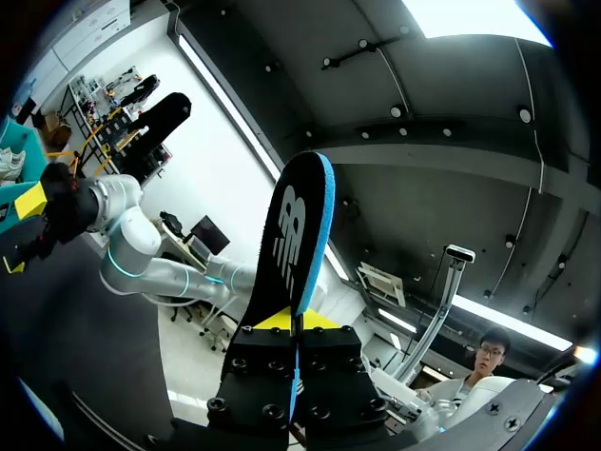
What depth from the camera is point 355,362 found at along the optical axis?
0.216ft

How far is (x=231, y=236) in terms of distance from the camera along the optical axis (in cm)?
320.7

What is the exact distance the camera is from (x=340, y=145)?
2.454 meters

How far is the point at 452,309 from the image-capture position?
2.578 meters

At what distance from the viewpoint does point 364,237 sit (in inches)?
164.24

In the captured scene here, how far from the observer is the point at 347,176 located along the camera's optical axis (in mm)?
3332

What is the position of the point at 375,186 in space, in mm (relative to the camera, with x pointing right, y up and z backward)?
(1173, 625, -2976)

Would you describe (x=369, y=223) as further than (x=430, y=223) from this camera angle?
Yes

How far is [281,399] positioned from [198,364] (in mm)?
2359

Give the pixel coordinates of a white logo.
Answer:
[287,225]

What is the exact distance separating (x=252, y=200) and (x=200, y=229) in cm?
101.7

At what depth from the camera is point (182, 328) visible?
194.1 cm

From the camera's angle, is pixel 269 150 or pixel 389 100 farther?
pixel 269 150

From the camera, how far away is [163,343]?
4.605ft

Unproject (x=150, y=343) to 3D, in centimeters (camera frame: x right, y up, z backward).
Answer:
(-53.0, -41.0, -46.8)

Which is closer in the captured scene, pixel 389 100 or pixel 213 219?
pixel 389 100

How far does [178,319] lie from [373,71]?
12.258 feet

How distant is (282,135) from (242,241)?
1887 millimetres
